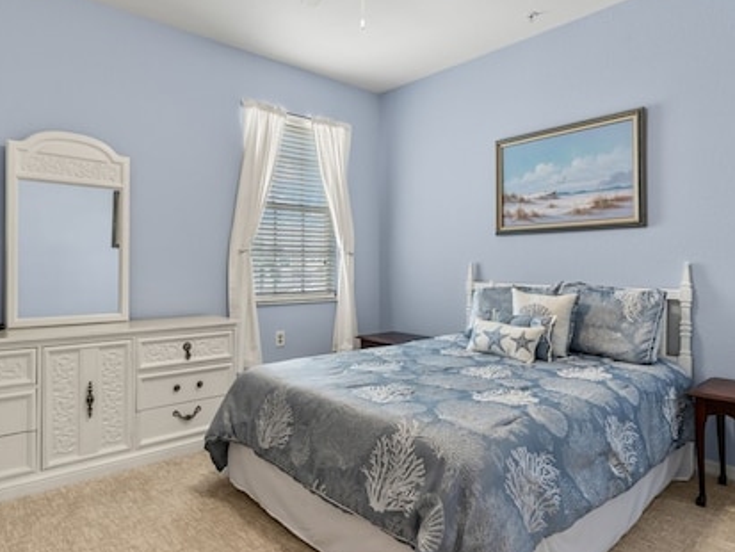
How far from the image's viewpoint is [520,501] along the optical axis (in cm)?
153

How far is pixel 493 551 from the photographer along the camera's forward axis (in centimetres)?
140

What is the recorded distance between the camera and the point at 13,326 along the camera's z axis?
2738mm

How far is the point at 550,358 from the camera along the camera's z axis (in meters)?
2.81

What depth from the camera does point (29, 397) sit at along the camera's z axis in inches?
98.6

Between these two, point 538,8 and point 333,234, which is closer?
point 538,8

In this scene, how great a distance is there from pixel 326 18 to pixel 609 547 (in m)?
3.37

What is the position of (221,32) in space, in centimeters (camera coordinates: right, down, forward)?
(-106, -175, 350)

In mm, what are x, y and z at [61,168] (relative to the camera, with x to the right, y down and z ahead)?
(-1848, -650, 2914)

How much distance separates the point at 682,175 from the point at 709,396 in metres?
1.30

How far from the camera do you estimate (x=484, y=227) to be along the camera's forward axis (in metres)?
3.96

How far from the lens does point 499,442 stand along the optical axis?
1.59 metres

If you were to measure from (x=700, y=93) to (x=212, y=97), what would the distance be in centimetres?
319

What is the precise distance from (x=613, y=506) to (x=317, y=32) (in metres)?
3.35

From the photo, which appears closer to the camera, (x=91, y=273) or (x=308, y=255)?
(x=91, y=273)

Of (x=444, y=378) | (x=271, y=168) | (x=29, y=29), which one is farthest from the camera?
(x=271, y=168)

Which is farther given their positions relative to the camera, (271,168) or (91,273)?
(271,168)

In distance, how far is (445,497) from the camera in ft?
4.85

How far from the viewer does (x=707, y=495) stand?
2586 millimetres

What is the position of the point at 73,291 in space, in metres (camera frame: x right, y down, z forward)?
(-1.81, 0.09, 2.97)

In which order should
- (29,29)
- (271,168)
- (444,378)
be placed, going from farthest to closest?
(271,168) > (29,29) > (444,378)

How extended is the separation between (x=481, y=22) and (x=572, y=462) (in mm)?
2892

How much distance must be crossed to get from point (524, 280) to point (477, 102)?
58.7 inches
